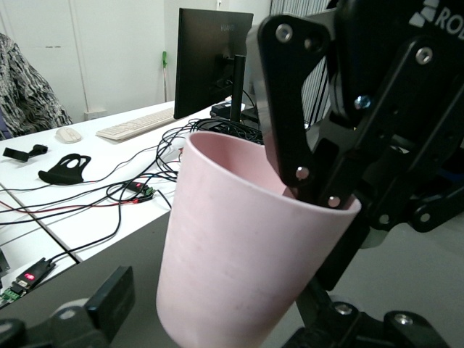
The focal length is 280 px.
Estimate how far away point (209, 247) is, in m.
0.105
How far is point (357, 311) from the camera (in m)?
0.104
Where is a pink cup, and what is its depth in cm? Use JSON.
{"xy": [245, 246], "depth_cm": 10.0}
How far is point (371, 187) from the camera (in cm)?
13.1
